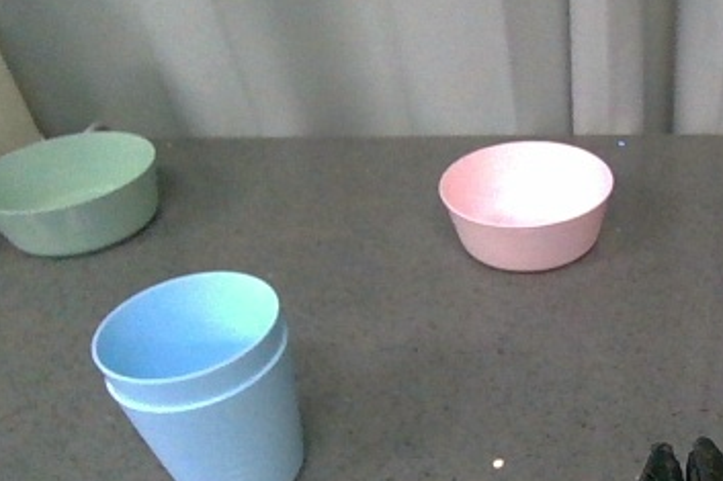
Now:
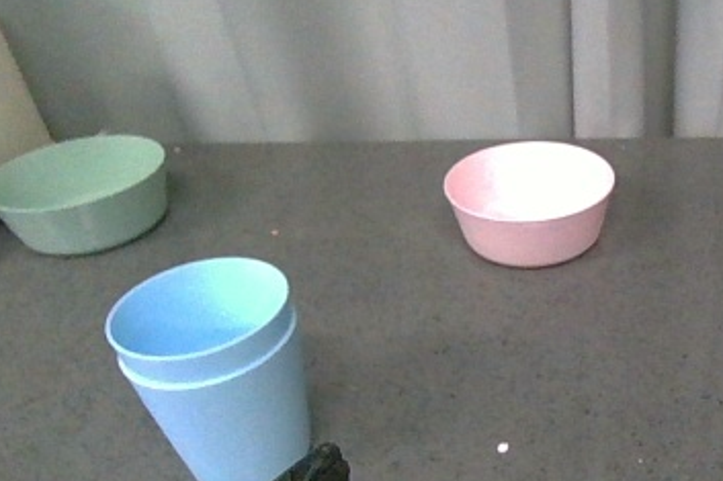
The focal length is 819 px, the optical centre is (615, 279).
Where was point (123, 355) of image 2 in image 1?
[110, 377]
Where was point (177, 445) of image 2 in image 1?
[167, 463]
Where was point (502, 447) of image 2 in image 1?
[498, 462]
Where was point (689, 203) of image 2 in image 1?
[688, 204]
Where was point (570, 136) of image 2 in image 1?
[568, 131]
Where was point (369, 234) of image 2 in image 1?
[364, 235]
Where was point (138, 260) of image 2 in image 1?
[129, 263]
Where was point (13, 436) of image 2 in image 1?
[1, 449]
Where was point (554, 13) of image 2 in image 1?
[552, 8]
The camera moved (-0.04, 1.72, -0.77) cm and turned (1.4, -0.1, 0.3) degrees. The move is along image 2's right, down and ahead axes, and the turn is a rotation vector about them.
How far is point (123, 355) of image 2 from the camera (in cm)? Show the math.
Match in image 1: (110, 377)
Lens distortion: small
With the camera's turn undone = (110, 377) rotated by (-1.4, 0.1, -0.3) degrees = (111, 400)
Disparity in y = 400 - 355 = 45 px
Pixels from centre = 400 - 279 = 121 px
Depth = (focal length × move down - pixels from centre × move ahead) / disparity = (819 × 1.72 - 121 × (-0.77)) / 45 = (1408.68 - (-93.17)) / 45 = 1501.85 / 45 = 33.4 cm
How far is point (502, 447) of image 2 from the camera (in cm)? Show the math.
Match in image 1: (498, 462)
Lens distortion: small
With the camera's turn undone = (498, 462) rotated by (-1.4, 0.1, -0.3) degrees = (500, 484)
Disparity in y = 484 - 447 = 37 px
Pixels from centre = 484 - 279 = 205 px
Depth = (focal length × move down - pixels from centre × move ahead) / disparity = (819 × 1.72 - 205 × (-0.77)) / 37 = (1408.68 - (-157.85)) / 37 = 1566.53 / 37 = 42.3 cm
